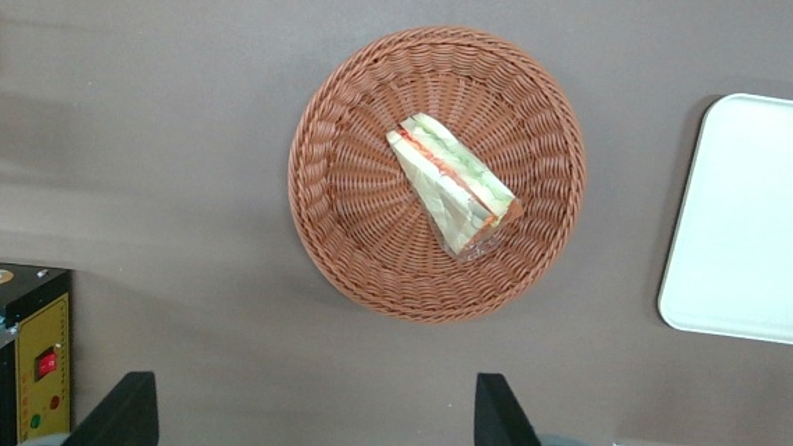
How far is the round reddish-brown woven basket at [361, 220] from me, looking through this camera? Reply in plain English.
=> The round reddish-brown woven basket at [361, 220] is at a depth of 580 millimeters.
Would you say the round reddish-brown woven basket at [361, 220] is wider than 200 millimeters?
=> Yes
